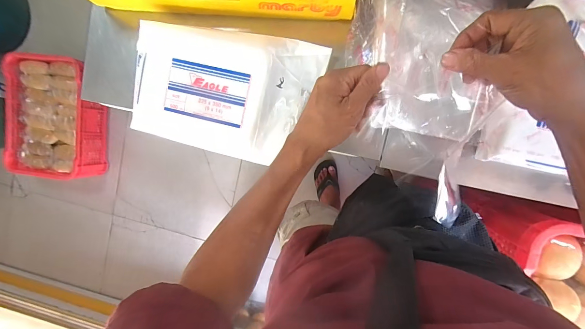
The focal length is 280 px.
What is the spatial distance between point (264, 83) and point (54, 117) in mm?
1124

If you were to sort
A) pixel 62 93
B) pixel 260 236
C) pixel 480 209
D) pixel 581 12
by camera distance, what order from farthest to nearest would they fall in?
pixel 62 93 → pixel 480 209 → pixel 581 12 → pixel 260 236

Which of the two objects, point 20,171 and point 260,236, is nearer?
point 260,236

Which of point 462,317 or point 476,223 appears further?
point 476,223

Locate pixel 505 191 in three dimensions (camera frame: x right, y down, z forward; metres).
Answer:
(0.363, 0.046, 0.470)

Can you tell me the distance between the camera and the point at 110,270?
1.34 metres

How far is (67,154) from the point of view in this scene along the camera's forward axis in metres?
1.12

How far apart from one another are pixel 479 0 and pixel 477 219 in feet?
1.10

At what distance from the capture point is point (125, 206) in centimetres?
130.4

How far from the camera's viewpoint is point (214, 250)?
0.983ft

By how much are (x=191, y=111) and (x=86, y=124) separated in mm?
970

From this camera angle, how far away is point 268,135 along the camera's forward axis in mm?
495

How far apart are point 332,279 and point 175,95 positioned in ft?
1.35

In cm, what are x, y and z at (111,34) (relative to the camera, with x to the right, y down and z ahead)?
(-34.8, -24.9, 52.9)

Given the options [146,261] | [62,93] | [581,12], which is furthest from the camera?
[146,261]

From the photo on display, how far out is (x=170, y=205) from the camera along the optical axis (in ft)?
4.28

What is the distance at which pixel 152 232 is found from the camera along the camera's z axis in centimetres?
130.8

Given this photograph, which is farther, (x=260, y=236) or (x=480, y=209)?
(x=480, y=209)

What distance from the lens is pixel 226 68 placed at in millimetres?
485

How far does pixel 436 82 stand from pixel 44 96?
4.647ft

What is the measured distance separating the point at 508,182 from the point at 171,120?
0.60 m

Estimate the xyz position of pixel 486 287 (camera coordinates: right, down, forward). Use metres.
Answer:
(0.173, 0.109, 0.246)

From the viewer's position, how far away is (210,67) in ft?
1.61
